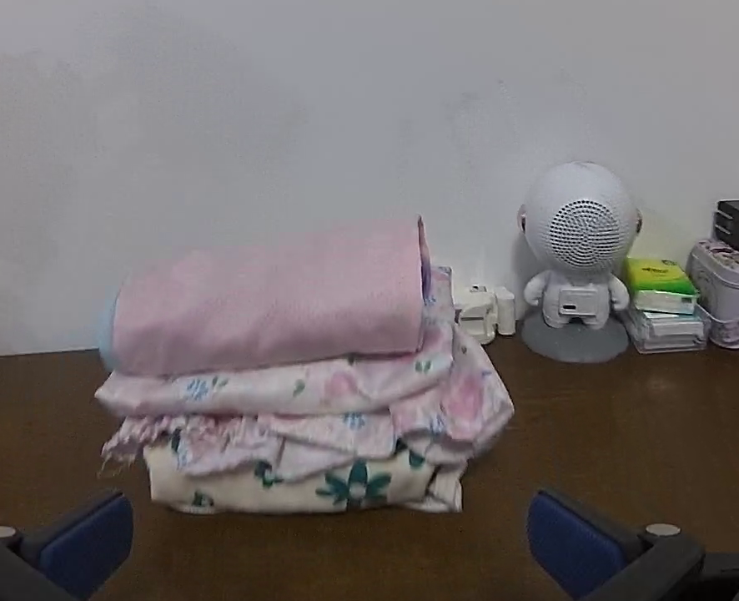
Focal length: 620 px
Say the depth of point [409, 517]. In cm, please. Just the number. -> 31.4
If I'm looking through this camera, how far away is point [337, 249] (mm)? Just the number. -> 326
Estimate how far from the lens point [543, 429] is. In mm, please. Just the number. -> 375
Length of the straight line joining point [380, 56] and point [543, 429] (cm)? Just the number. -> 28.9
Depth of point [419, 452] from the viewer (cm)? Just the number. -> 28.8
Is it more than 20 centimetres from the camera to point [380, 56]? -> yes
